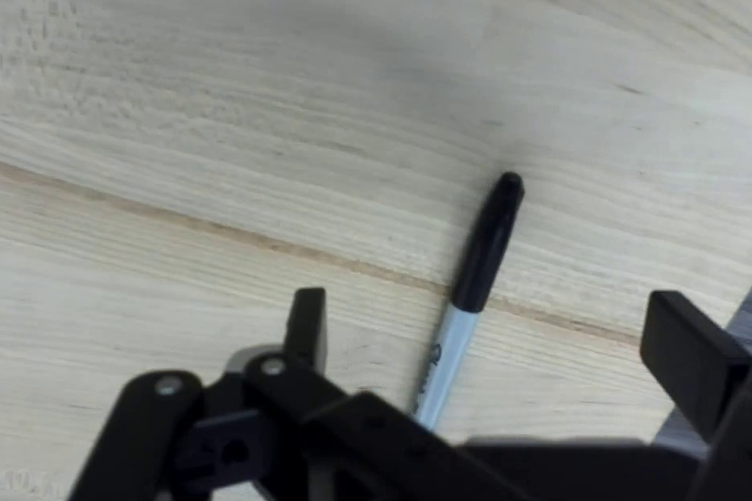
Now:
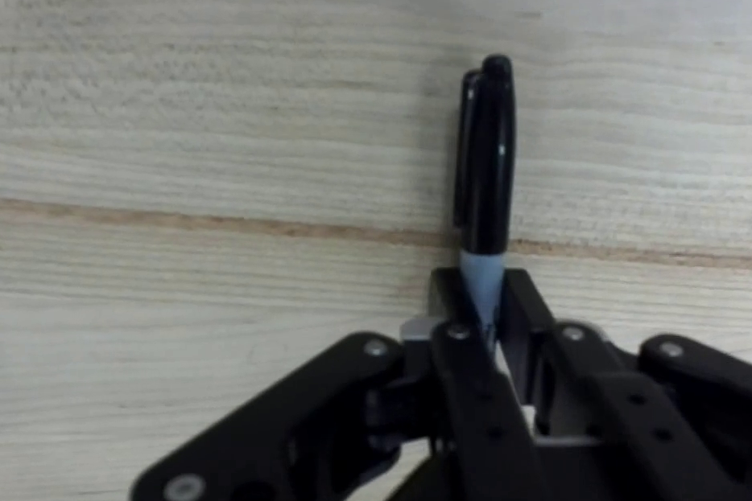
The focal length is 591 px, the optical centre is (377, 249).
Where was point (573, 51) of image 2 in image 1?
[524, 156]
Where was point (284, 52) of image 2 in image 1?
[295, 113]
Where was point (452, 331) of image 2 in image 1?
on the gripper
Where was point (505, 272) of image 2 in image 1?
moved
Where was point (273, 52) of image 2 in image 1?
[286, 111]
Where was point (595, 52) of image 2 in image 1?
[541, 160]
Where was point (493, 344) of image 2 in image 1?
moved
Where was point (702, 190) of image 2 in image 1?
[604, 279]
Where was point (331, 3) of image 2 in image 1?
[339, 84]
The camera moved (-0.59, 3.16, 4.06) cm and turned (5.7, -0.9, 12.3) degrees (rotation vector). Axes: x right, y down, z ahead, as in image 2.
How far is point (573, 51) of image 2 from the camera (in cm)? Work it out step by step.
Same point in image 1: (524, 156)
Lens distortion: small
Without the rotation = (524, 156) rotated by (-5.7, 0.9, -12.3) degrees = (515, 185)
Shift in y = 185 - 51 = 134 px
Pixels from centre = 185 - 249 = -64 px
Depth = (focal length · move down - pixels from centre · move ahead) / shift = (591 · 3.16 - (-64) · 4.06) / 134 = (1867.56 - (-259.84)) / 134 = 2127.4 / 134 = 15.9 cm
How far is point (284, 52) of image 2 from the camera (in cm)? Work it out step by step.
Same point in image 1: (295, 113)
Lens distortion: small
Without the rotation = (295, 113) rotated by (-5.7, 0.9, -12.3) degrees = (285, 193)
Shift in y = 193 - 52 = 141 px
Pixels from centre = 193 - 249 = -56 px
Depth = (focal length · move down - pixels from centre · move ahead) / shift = (591 · 3.16 - (-56) · 4.06) / 141 = (1867.56 - (-227.36)) / 141 = 2094.92 / 141 = 14.9 cm
